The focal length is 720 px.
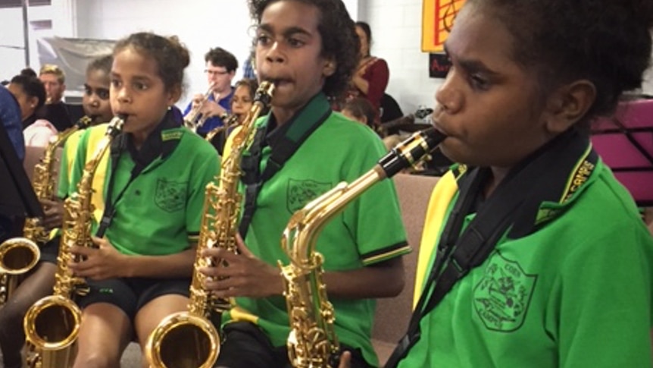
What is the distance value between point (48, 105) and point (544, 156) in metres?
5.55

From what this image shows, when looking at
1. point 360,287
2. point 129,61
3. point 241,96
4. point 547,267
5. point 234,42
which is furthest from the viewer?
point 234,42

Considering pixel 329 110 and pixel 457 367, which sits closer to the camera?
pixel 457 367

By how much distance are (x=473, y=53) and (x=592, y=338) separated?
0.46m

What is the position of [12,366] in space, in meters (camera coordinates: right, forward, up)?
(-1.13, 2.59, -0.66)

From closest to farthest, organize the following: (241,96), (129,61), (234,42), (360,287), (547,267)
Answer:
(547,267), (360,287), (129,61), (241,96), (234,42)

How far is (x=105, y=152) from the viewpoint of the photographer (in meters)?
2.40

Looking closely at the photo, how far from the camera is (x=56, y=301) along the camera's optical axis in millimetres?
2186

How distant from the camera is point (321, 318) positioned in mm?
1585

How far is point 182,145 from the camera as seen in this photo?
92.4 inches

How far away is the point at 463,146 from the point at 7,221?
2232mm

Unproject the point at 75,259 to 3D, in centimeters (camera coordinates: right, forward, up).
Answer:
(-78, 223, -23)

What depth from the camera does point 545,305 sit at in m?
1.07

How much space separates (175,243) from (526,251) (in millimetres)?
1422

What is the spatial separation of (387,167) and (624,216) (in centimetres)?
43

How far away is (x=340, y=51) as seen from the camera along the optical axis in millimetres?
2033

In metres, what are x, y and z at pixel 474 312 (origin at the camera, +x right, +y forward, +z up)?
(0.24, 1.16, -0.21)

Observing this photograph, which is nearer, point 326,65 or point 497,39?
point 497,39

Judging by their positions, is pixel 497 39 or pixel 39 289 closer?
pixel 497 39

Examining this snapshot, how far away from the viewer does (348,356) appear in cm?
150

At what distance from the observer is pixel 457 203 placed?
137 centimetres

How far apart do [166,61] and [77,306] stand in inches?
32.8

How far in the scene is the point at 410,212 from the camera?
2352mm
